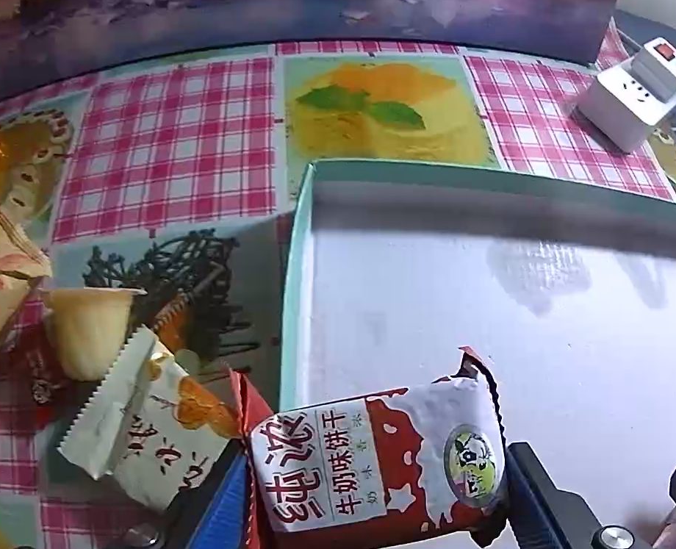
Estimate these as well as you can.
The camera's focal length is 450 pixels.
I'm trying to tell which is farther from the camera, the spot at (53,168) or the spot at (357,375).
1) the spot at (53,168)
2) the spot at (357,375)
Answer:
1
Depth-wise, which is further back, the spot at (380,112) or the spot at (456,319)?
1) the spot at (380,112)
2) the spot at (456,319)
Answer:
1
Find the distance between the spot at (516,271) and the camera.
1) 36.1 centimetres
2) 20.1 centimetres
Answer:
2
